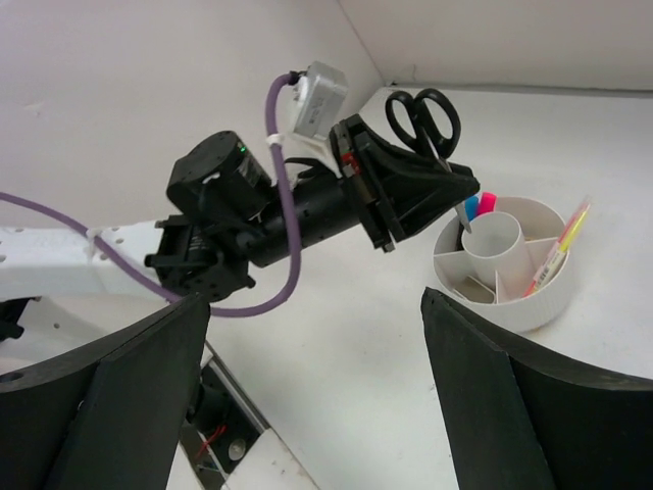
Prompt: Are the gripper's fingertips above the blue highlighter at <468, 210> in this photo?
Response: nope

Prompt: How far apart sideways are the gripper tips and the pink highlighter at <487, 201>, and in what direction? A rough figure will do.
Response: 194mm right

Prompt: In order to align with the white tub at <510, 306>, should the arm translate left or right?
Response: right

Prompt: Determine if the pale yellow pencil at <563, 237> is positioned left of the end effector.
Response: nope

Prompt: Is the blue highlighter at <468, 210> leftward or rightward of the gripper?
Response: right

